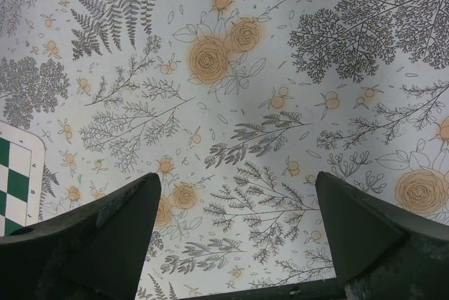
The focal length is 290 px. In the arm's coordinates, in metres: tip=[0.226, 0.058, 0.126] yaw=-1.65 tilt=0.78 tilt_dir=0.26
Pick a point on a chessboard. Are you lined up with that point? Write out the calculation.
Chessboard: pixel (0, 152)
Going straight down, the gripper lands at: (280, 144)
Offset right in the picture ≈ -0.373 m
Offset up in the picture ≈ -0.027 m
Picture right, in the arm's axes = (cos(yaw), sin(yaw)) = (cos(-1.65), sin(-1.65)) = (-0.079, -0.997)
Picture up, in the arm's axes = (-sin(yaw), cos(yaw)) = (0.997, -0.079)
Move = offset right · picture right + offset up · picture up = -0.373 · (-0.079, -0.997) + (-0.027) · (0.997, -0.079) = (0.003, 0.374) m
New position = tip + move = (0.226, 0.058) + (0.003, 0.374) = (0.229, 0.432) m
Length of the move = √(0.003² + 0.374²) = 0.374 m
Lined up (within 0.02 m)? 0.374 ≥ 0.02, so no
